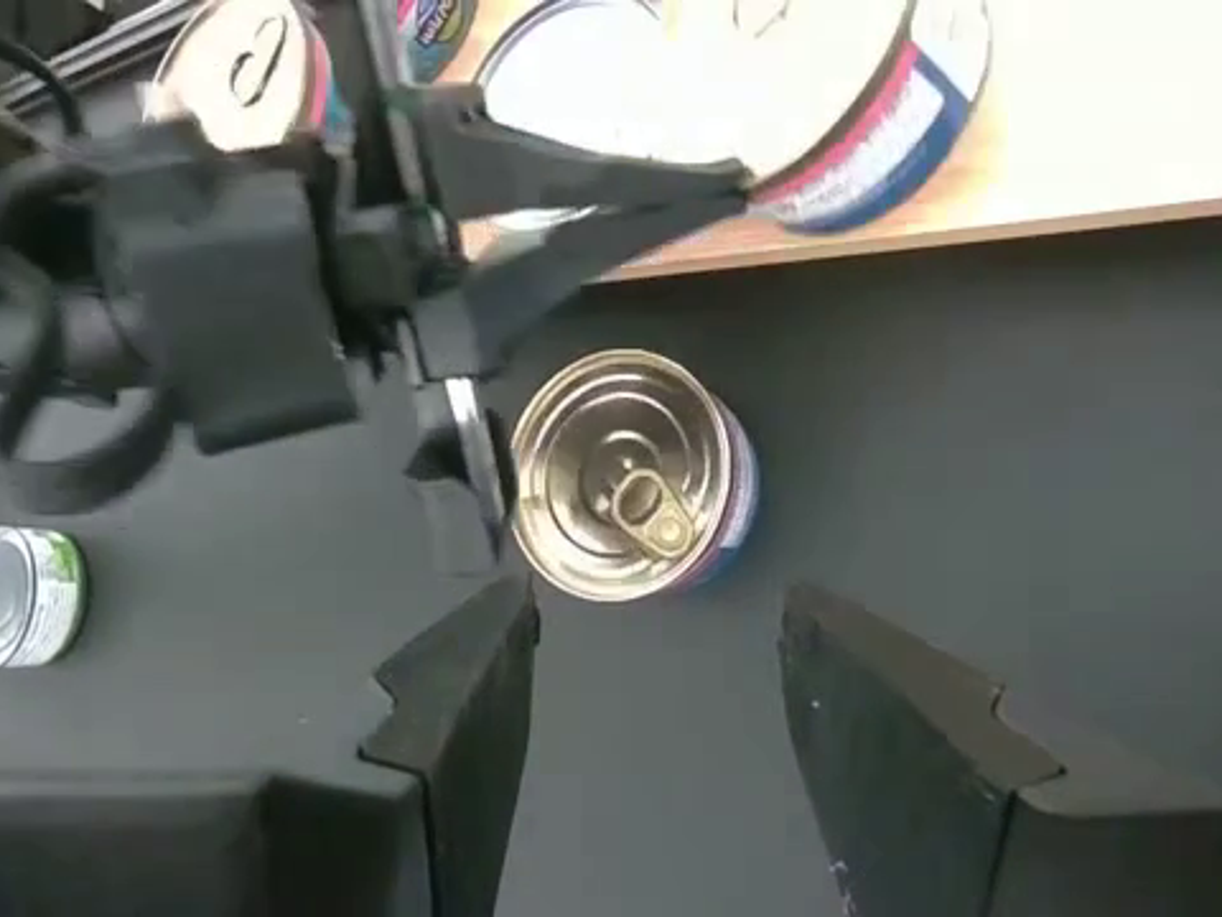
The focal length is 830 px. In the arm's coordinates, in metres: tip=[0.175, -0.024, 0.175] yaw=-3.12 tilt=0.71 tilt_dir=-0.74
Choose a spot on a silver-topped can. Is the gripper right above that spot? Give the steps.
Silver-topped can: at (640, 482)
Going straight down, the gripper lands at: (923, 573)
Error right in the picture ≈ -0.079 m
Error up in the picture ≈ 0.030 m
Picture right, in the arm's axes = (cos(yaw), sin(yaw)) = (cos(-3.12), sin(-3.12)) = (-1.000, -0.022)
Picture up, in the arm's axes = (-sin(yaw), cos(yaw)) = (0.022, -1.000)
Move = error right × picture right + error up × picture up = -0.079 × (-1.000, -0.022) + 0.030 × (0.022, -1.000) = (0.080, -0.028) m
New position = tip + move = (0.175, -0.024) + (0.080, -0.028) = (0.255, -0.052) m
Distance to move = √(0.080² + (-0.028)²) = 0.085 m
Lined up (within 0.02 m)? 0.085 ≥ 0.02, so no
